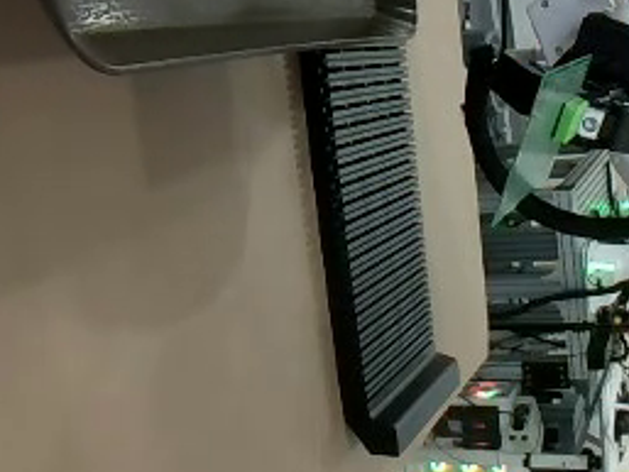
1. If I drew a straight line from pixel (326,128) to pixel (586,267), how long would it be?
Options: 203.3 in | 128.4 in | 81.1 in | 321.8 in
81.1 in
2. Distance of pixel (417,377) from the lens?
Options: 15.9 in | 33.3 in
33.3 in
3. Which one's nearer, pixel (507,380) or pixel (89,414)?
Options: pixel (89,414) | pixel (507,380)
pixel (89,414)
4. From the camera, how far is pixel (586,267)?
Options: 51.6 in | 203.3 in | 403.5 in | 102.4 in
102.4 in
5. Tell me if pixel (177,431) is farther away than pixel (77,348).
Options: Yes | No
Yes
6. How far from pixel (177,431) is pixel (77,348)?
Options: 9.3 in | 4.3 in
4.3 in
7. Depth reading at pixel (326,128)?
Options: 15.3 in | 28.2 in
28.2 in
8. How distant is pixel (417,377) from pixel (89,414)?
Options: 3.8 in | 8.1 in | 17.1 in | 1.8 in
17.1 in
